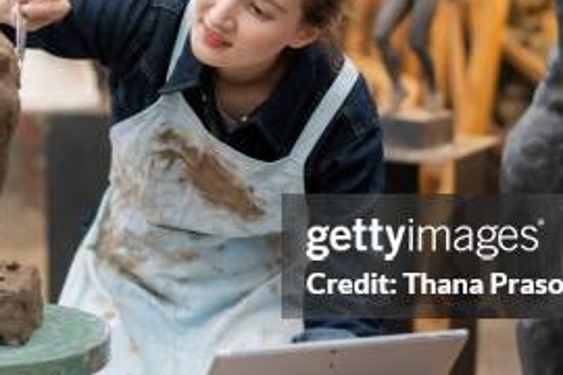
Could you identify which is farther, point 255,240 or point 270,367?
point 255,240

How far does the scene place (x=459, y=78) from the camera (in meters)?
6.29

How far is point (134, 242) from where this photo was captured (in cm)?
280

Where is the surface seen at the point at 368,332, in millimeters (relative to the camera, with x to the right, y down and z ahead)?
(124, 208, 2511)

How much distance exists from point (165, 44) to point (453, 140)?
2063 millimetres

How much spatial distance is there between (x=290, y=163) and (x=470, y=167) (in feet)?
6.65

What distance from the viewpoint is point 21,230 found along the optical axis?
6579 mm

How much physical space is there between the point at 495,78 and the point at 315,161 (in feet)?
11.4

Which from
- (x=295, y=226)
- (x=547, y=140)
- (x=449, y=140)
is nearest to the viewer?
(x=547, y=140)

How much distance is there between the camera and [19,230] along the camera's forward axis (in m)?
6.58

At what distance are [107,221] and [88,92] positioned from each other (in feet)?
5.67

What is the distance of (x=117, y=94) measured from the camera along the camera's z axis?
2797mm

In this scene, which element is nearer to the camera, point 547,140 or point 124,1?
point 547,140

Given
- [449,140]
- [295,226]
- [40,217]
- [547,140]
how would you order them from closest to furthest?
1. [547,140]
2. [295,226]
3. [449,140]
4. [40,217]

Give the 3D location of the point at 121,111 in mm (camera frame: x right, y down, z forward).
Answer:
(-259, -123, 2797)

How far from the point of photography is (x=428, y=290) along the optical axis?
201 centimetres

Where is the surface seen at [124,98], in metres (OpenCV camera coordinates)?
(-0.25, -0.14, 2.79)

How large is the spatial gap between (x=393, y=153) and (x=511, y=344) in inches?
53.6

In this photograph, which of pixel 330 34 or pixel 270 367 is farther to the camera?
pixel 330 34

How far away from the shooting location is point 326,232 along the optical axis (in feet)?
6.92

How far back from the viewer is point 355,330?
2.50 m

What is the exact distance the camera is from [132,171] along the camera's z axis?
9.12ft

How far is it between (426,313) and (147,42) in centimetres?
92
